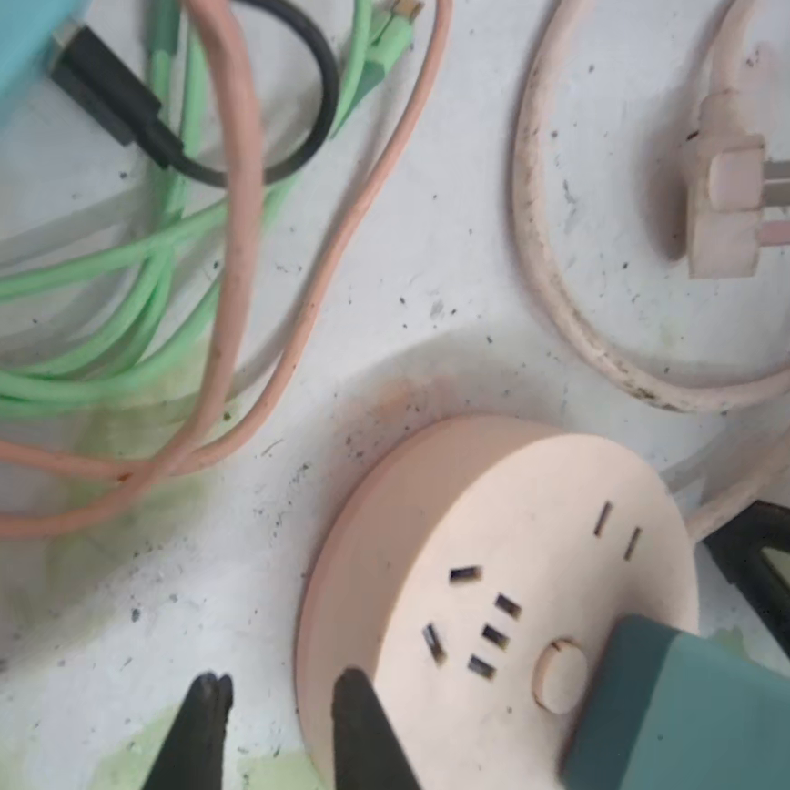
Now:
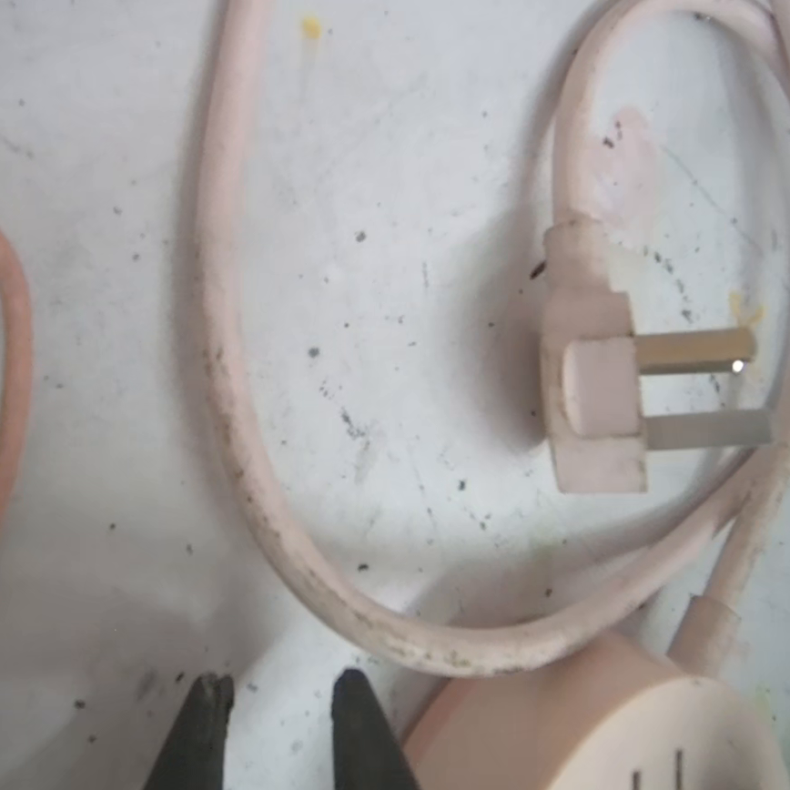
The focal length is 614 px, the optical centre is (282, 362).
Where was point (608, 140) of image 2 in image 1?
[750, 61]
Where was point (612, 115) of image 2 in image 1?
[755, 44]
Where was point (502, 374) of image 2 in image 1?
[660, 197]
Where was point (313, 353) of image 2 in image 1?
[554, 134]
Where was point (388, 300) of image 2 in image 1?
[601, 117]
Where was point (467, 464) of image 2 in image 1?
[630, 252]
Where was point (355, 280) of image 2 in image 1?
[584, 95]
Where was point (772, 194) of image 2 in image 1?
out of view
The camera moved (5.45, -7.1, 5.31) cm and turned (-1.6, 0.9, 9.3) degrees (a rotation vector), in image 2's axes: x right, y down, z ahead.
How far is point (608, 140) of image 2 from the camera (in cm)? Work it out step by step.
Match in image 1: (750, 61)
Lens distortion: small, but non-square pixels can throw off triangulation
Depth by eye ≈ 14.7 cm
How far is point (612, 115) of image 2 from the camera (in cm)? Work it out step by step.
Match in image 1: (755, 44)
Lens distortion: small, but non-square pixels can throw off triangulation
Depth by eye ≈ 14.8 cm
